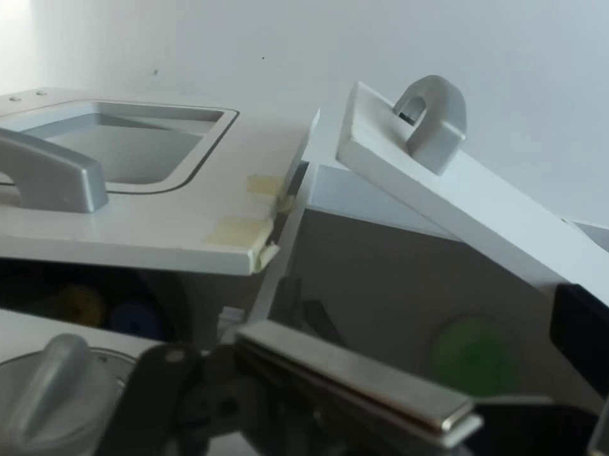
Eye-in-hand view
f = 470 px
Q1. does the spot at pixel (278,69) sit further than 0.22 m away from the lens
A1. Yes.

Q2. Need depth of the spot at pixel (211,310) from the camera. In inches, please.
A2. Estimated at 12.6 in.

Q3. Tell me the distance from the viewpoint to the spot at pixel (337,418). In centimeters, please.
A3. Roughly 8.8 cm.

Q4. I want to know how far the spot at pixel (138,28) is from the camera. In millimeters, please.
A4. Maybe 474 mm.

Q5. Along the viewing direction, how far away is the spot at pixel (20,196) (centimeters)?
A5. Close to 18.3 cm.

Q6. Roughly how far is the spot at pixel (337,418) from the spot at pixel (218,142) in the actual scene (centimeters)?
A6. Around 22.5 cm.

